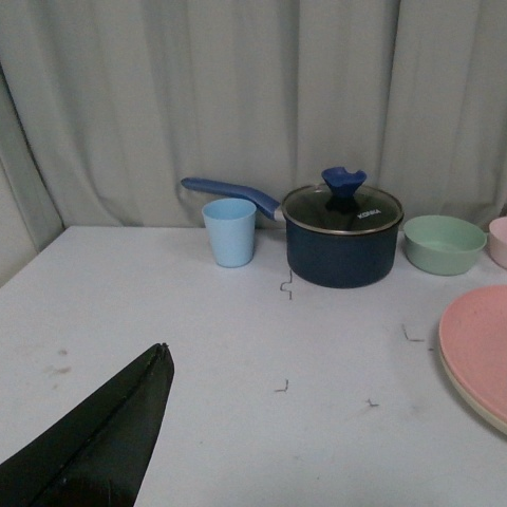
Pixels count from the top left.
the pink plate at (485,324) lateral side: Right
